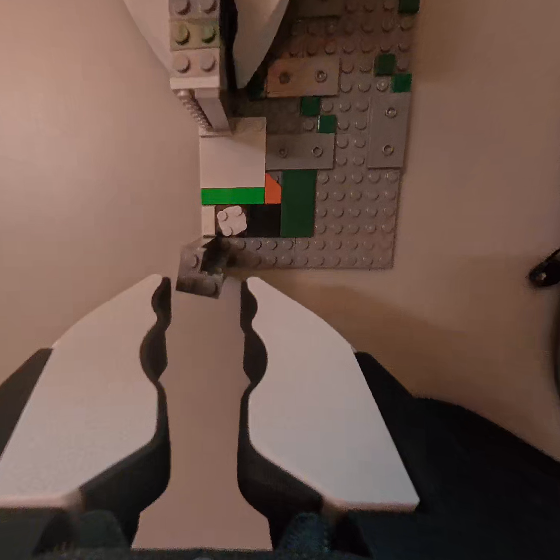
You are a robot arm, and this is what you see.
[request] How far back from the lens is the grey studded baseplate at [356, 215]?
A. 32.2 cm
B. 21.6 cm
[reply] B
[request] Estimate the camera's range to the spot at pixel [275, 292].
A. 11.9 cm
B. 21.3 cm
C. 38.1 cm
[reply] A
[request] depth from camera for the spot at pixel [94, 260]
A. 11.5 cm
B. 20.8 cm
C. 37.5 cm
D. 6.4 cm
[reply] B
